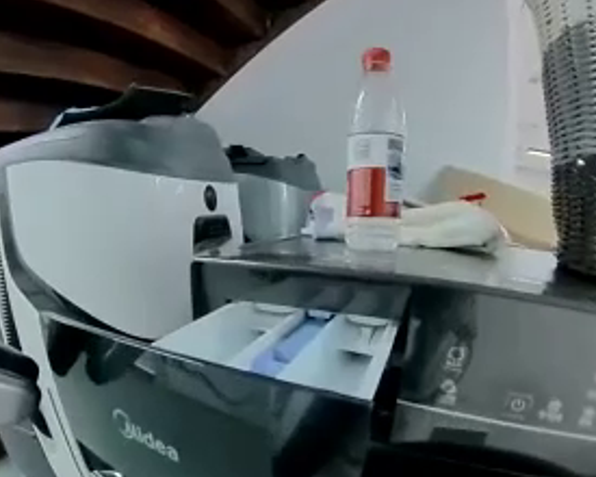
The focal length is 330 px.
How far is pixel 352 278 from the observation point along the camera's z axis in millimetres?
251

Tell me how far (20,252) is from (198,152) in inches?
15.08

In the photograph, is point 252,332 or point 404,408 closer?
point 404,408

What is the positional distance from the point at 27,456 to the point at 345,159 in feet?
5.662

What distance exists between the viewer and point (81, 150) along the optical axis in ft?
1.633

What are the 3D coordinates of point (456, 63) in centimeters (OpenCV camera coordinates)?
(72.3, -87.4, 150.5)

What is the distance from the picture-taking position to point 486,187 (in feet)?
4.746

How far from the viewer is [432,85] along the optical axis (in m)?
1.550

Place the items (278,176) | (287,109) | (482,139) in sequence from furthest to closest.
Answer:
(287,109)
(482,139)
(278,176)

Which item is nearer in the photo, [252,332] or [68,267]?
[252,332]

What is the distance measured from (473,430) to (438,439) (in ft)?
0.087

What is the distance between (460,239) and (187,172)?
0.494m

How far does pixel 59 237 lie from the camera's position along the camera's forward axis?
0.488 meters

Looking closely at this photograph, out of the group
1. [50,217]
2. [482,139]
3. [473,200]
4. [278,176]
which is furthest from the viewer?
[482,139]

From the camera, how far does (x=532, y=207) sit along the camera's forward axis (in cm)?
137.5

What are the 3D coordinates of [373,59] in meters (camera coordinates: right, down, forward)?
(0.081, -0.203, 0.368)

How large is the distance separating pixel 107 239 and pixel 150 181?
12.1cm

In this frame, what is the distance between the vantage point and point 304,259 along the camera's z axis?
0.299 metres

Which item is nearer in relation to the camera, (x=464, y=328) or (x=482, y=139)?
(x=464, y=328)

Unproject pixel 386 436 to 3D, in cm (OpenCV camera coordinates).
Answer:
(6.9, 14.6, 20.9)

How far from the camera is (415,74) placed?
1562 mm

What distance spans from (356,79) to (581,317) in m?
1.690

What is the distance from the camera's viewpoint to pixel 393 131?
0.353 meters
